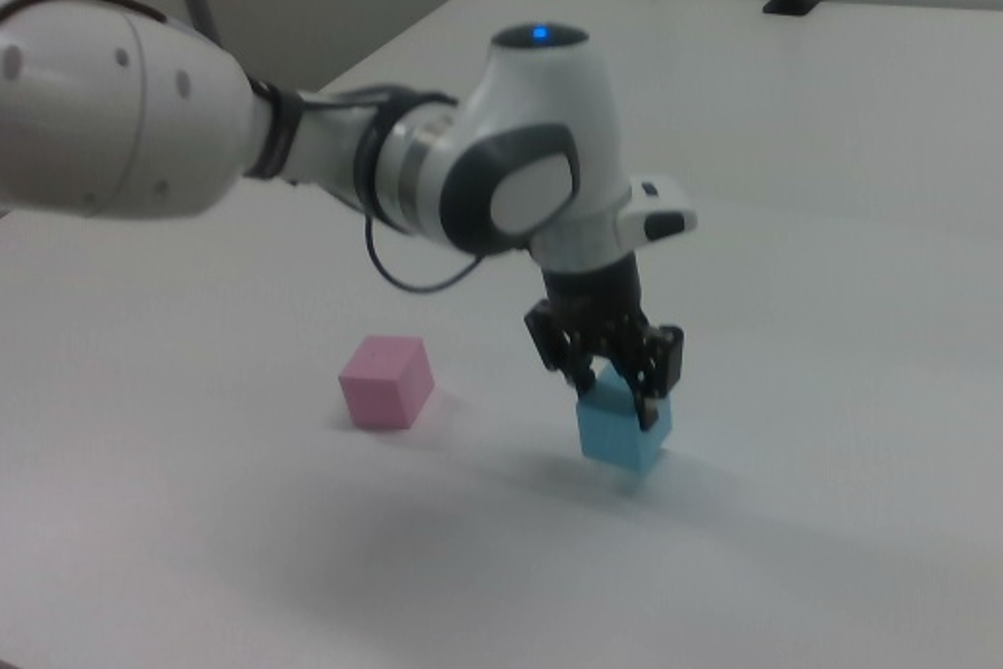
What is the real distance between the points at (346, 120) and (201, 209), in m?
0.197
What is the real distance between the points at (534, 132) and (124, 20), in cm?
27.2
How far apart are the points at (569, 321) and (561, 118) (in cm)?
18.1
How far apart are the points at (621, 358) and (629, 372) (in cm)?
1.4
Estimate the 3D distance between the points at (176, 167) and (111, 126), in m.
0.039
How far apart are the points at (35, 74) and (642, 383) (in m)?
0.535
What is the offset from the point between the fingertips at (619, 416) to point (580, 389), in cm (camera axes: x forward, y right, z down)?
-1.1, -3.3, -2.4
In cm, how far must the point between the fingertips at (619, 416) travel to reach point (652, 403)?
5.1
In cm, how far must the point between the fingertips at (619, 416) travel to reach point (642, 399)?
5.6
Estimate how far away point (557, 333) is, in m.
0.991
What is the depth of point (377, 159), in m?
0.794
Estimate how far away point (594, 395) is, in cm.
101.1
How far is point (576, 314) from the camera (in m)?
0.900
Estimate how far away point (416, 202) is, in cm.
77.0
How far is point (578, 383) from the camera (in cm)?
99.1
